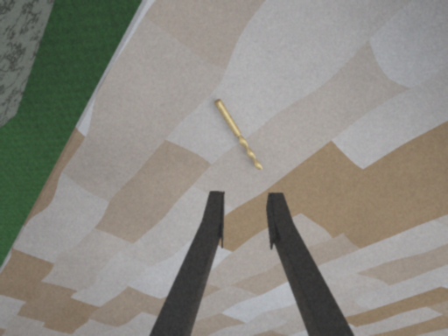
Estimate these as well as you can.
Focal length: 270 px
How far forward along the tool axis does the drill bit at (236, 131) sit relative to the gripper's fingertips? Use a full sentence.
The axial distance from the jaws to the drill bit at (236, 131) is 4.9 cm.
